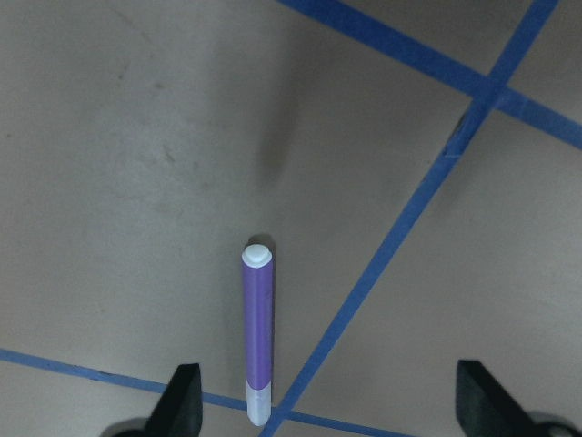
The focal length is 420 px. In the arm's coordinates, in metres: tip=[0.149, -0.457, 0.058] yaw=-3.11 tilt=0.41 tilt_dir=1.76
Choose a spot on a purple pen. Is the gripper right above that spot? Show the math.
Purple pen: at (257, 259)
Where the gripper would land: (306, 258)
Error right in the image ≈ -0.026 m
Error up in the image ≈ 0.008 m
Image right, in the arm's axes = (cos(yaw), sin(yaw)) = (cos(-3.11), sin(-3.11)) = (-1.000, -0.032)
Image up, in the arm's axes = (-sin(yaw), cos(yaw)) = (0.032, -1.000)
Move = error right × image right + error up × image up = -0.026 × (-1.000, -0.032) + 0.008 × (0.032, -1.000) = (0.026, -0.007) m
Goal = tip + move = (0.149, -0.457) + (0.026, -0.007) = (0.175, -0.464) m
Distance to move = √(0.026² + (-0.007)²) = 0.027 m
Lined up (within 0.02 m)? 0.027 ≥ 0.02, so no
